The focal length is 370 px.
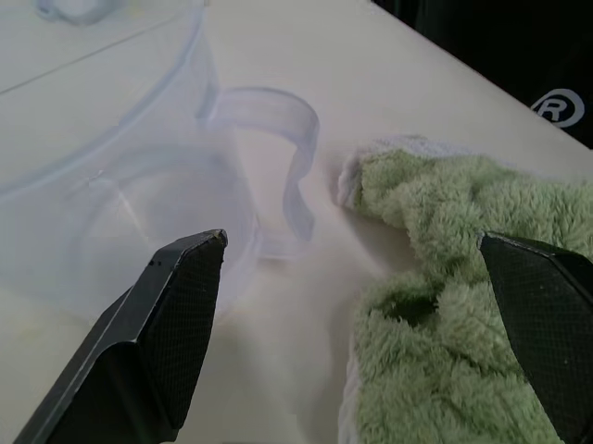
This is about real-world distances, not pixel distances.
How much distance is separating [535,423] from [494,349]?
0.019m

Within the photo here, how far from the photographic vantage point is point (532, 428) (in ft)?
0.294

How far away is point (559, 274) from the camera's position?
0.069m

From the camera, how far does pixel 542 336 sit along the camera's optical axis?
7.5cm

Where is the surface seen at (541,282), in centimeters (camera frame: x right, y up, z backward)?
(5.2, -1.2, -7.4)

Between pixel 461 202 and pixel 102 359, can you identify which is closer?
pixel 102 359

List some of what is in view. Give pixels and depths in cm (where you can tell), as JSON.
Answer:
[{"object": "small clear cup", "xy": [120, 213]}, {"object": "green towel", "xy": [444, 277], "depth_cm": 12.0}]

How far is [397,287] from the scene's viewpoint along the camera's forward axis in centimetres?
12.3

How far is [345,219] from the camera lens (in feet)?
0.565

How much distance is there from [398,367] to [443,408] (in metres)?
0.015

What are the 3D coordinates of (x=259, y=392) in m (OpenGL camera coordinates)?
(-0.011, -0.063, -0.134)

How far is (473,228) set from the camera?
0.115 meters

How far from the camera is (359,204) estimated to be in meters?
0.164

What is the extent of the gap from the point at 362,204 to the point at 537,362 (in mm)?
97

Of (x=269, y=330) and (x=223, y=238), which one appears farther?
(x=269, y=330)

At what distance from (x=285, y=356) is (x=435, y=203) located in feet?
0.263

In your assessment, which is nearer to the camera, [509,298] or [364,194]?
[509,298]

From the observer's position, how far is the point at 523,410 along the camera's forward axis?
9.2 centimetres
